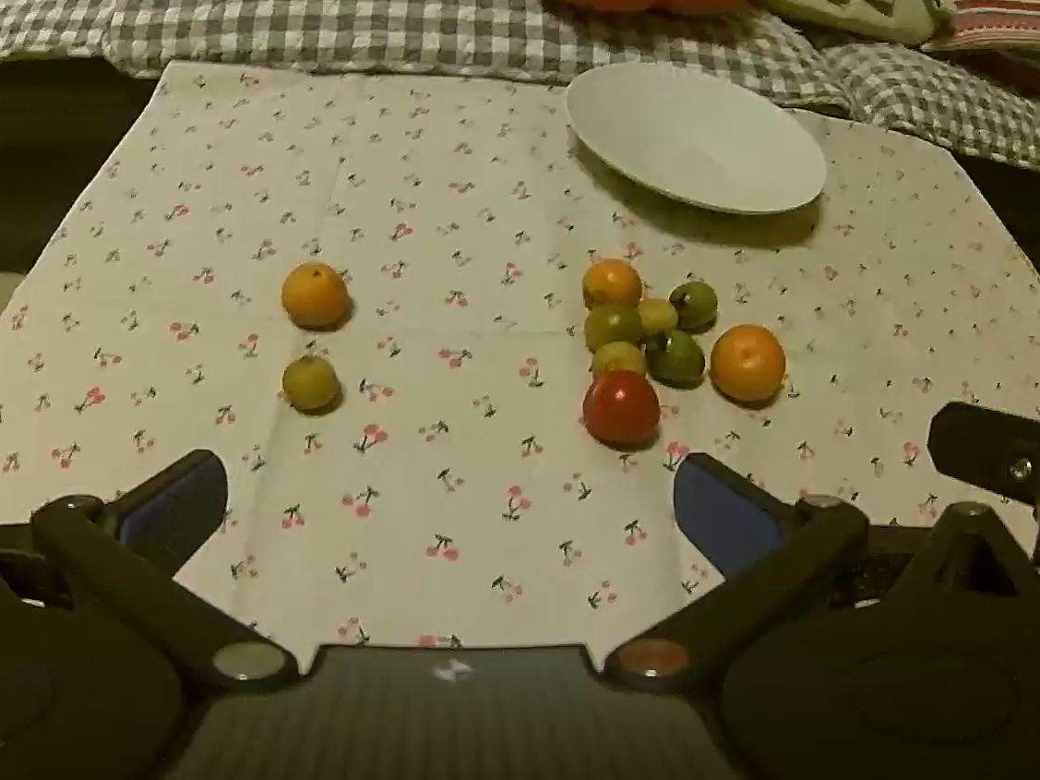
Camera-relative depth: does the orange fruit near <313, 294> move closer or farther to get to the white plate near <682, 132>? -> farther
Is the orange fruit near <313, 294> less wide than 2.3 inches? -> yes
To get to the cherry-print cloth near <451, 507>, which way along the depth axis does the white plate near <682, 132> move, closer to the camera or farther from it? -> closer
